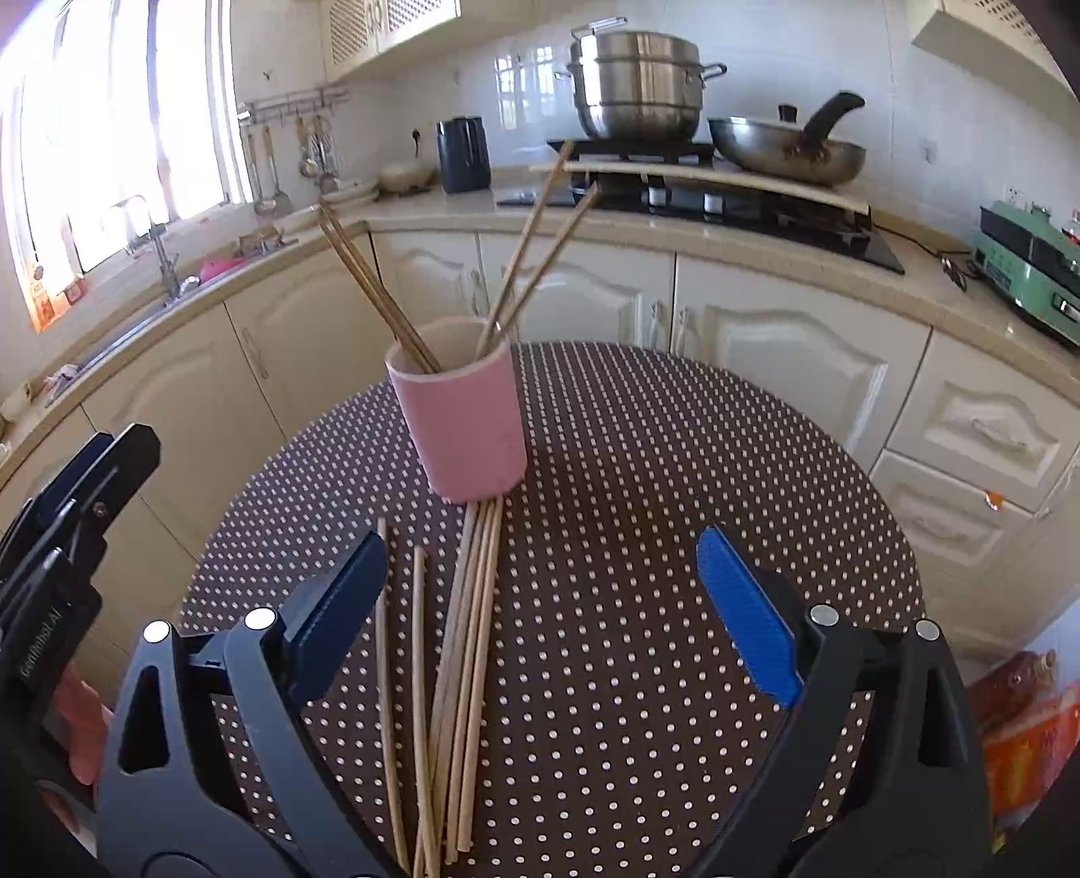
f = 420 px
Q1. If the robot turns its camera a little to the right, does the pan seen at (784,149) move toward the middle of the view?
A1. yes

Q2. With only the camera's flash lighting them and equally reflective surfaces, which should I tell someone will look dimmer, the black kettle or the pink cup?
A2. the black kettle

